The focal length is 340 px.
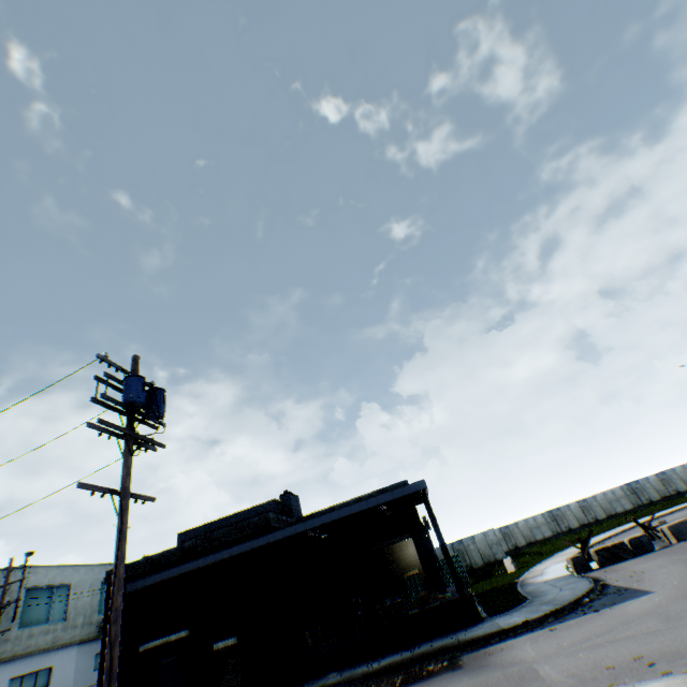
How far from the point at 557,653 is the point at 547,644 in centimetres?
105

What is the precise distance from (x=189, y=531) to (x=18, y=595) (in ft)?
40.7

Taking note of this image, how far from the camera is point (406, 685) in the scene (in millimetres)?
11055

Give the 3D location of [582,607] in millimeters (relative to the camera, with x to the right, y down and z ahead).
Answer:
(9012, 9943, 12961)

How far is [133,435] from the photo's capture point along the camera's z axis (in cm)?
880

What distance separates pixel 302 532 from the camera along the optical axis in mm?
18594

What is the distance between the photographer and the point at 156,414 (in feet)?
30.9

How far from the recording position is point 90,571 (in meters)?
28.5

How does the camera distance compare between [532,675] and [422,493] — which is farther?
[422,493]

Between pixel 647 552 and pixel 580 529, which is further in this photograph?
pixel 580 529

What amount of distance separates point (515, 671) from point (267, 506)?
652 inches

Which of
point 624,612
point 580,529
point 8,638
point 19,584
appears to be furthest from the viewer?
point 580,529

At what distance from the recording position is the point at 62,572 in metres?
26.3

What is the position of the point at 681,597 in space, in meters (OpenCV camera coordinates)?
(10.33, 7.77, 10.51)

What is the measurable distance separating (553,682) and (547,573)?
16.9 metres

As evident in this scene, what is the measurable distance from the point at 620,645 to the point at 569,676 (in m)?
1.88

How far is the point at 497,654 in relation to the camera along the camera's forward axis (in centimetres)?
1104

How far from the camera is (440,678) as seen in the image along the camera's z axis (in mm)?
10594

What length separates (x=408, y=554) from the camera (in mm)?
26453

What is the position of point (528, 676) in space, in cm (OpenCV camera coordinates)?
(467, 841, 867)

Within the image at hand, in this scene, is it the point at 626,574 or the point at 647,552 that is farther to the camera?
the point at 647,552

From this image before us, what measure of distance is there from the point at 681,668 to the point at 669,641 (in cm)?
165

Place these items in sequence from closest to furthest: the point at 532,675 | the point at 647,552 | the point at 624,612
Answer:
the point at 532,675, the point at 624,612, the point at 647,552
